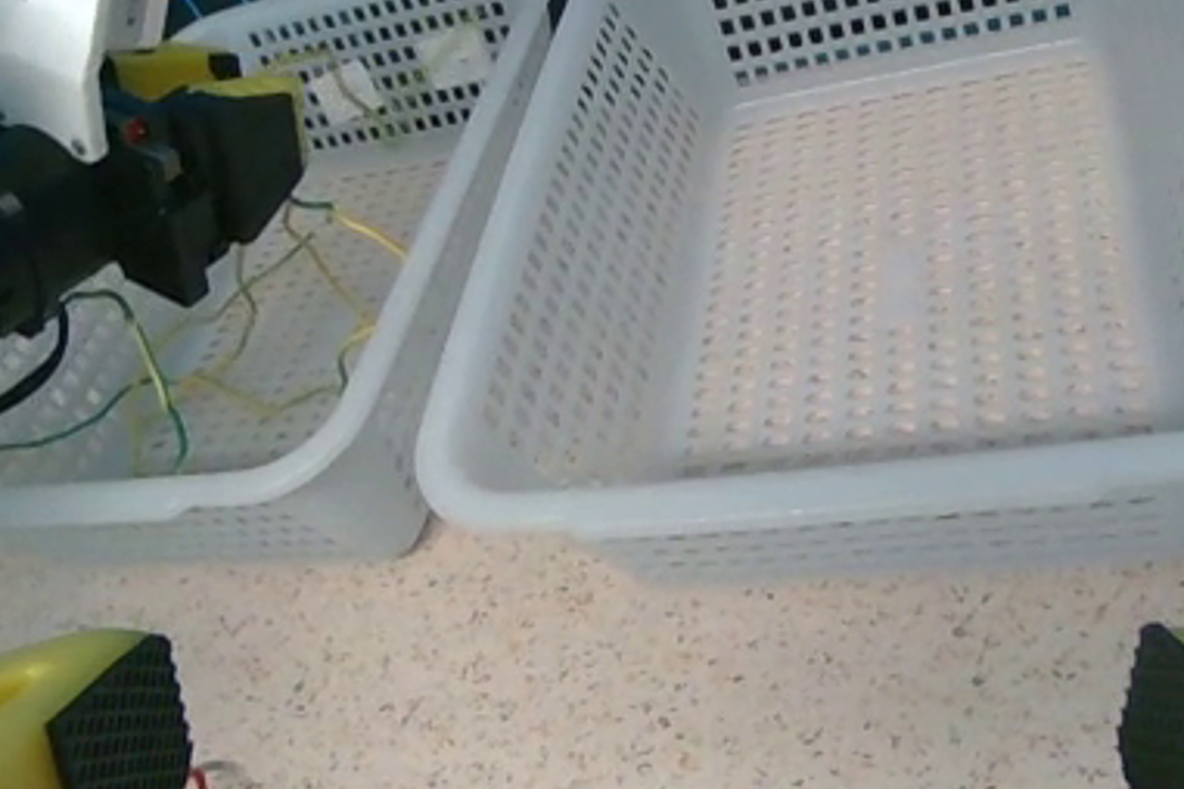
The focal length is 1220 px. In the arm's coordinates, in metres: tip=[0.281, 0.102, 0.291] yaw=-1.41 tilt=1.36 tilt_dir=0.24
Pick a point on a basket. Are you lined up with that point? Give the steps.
Basket: pixel (908, 243)
Going straight down, the gripper lands: below the picture
Offset right in the picture: about 0.022 m
Offset up in the picture: about 0.344 m
Picture right, in the arm's axes = (cos(yaw), sin(yaw)) = (cos(-1.41), sin(-1.41)) = (0.160, -0.987)
Picture up, in the arm's axes = (-sin(yaw), cos(yaw)) = (0.987, 0.160)
Move = offset right * picture right + offset up * picture up = 0.022 * (0.160, -0.987) + 0.344 * (0.987, 0.160) = (0.343, 0.033) m
Target = tip + move = (0.281, 0.102) + (0.343, 0.033) = (0.624, 0.135) m
Length of the move = sqrt(0.343^2 + 0.033^2) = 0.345 m
Lined up (within 0.02 m)? 0.345 >= 0.02, so no
